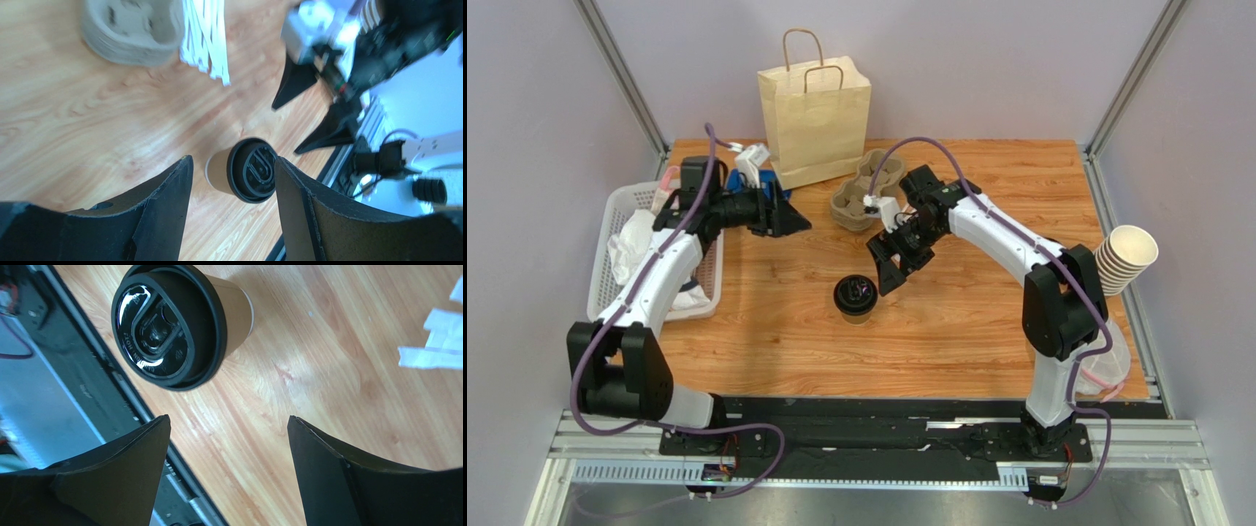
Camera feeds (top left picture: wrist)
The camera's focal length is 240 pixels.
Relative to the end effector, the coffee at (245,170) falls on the right.
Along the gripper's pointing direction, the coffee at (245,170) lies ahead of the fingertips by 7.5 cm.
